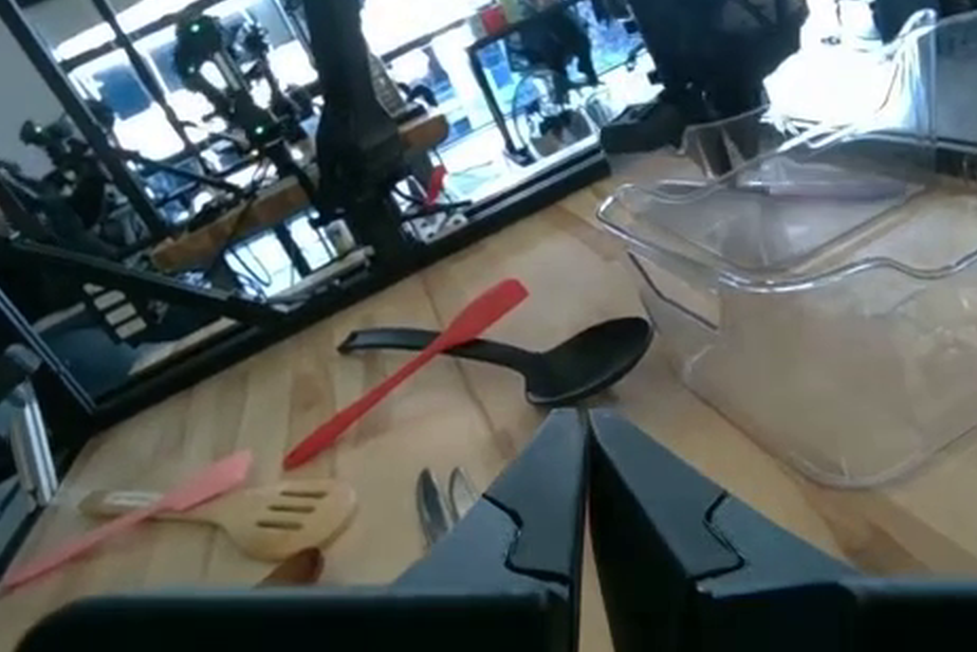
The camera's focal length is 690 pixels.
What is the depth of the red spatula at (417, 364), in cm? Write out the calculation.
Real size ≈ 20.6 cm
Endpoints: (285, 468), (520, 283)
Apparent size = √((520 - 285)² + (468 - 283)²) = 299 px
Distance = focal length · real size / apparent size = 690 · 20.6 / 299 = 47.5 cm
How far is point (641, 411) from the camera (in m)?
0.372
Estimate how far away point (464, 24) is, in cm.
372.7
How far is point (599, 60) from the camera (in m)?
3.853
